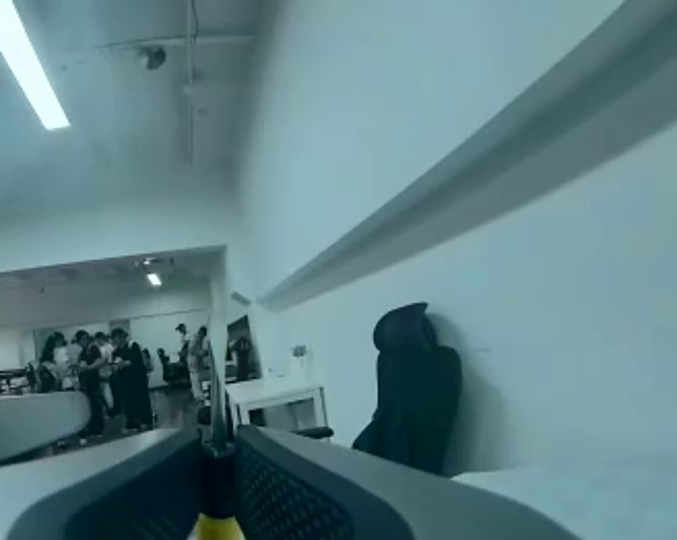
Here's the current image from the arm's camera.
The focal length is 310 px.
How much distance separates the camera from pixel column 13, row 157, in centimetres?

189.5 centimetres

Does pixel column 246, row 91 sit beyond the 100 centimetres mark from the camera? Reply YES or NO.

YES

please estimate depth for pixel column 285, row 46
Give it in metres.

1.453 metres

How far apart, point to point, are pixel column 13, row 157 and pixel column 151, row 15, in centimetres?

219.4 centimetres

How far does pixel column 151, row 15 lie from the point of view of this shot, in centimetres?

138.8 centimetres

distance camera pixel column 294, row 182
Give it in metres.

1.669 metres

